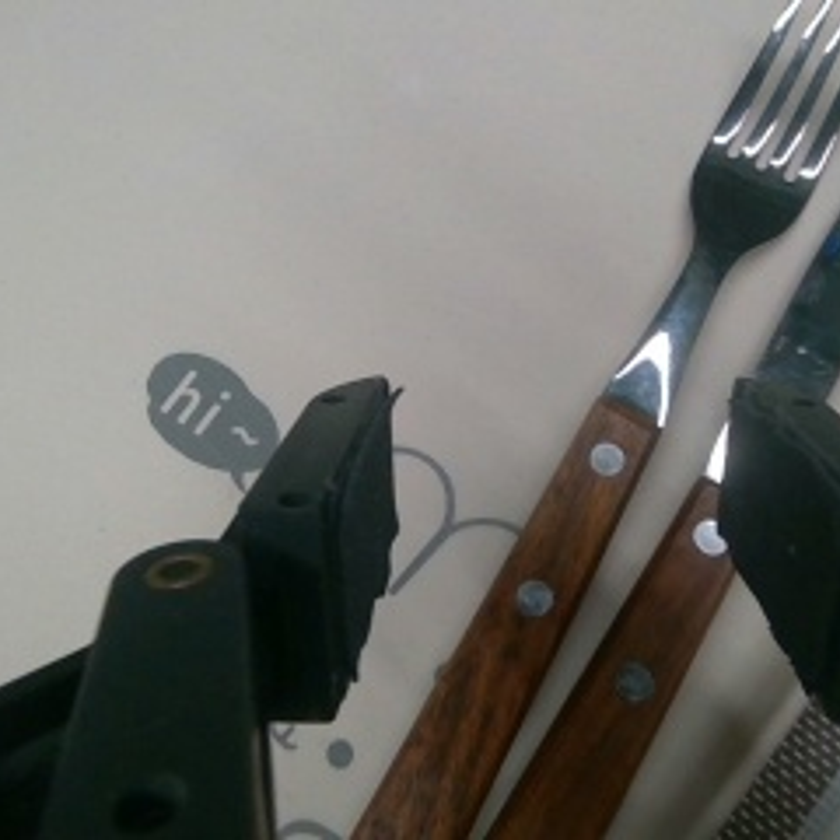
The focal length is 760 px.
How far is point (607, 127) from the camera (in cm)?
16.6
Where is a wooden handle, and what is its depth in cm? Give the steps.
Location: (425, 803)
Endpoints: (477, 613), (554, 655)
Size in pixels = √((554 − 477)² + (655 − 613)²) = 88 px
Real size ≈ 1.4 cm
Depth = focal length × real size / size in pixels = 760 × 1.4 / 88 = 12.1 cm
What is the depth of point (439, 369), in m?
0.149
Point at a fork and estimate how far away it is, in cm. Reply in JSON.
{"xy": [761, 166], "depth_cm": 15.9}
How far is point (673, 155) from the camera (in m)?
0.163
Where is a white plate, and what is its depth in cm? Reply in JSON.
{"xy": [327, 194], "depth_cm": 16.4}
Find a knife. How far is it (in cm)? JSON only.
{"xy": [568, 792], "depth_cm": 11.4}
